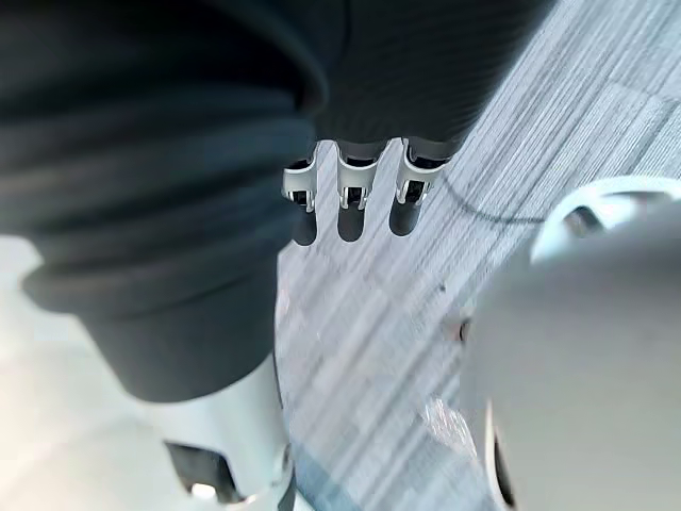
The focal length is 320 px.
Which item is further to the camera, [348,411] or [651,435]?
[348,411]

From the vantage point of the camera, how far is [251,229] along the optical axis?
56mm

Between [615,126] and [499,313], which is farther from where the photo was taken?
[615,126]

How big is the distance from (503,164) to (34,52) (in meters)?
0.623

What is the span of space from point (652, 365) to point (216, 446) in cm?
8.4

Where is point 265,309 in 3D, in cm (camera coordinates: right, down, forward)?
(-1.4, 0.9, 6.7)

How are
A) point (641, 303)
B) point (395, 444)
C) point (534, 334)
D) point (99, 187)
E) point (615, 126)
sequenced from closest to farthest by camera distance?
point (99, 187) < point (641, 303) < point (534, 334) < point (615, 126) < point (395, 444)

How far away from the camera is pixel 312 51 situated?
2.01 inches

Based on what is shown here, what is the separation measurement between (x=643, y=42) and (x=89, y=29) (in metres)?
0.723

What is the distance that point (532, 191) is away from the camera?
524mm

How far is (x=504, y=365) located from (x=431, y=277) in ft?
1.694

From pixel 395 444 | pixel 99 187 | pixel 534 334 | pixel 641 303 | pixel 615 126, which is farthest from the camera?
pixel 395 444

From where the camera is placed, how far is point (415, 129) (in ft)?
0.265

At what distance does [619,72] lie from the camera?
1.563 ft

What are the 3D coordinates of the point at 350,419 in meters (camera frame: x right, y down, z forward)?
(0.036, 0.323, 0.681)

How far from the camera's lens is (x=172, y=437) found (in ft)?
0.217

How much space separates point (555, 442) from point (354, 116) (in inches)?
3.45

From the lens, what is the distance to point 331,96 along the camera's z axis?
0.215 feet

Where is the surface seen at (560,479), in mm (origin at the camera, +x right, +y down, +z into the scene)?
(51, 47, 71)

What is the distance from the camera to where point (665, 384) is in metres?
0.050

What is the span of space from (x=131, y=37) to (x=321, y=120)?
0.136ft

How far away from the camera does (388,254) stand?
0.645m

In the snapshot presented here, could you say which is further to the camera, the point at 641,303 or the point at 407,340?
the point at 407,340
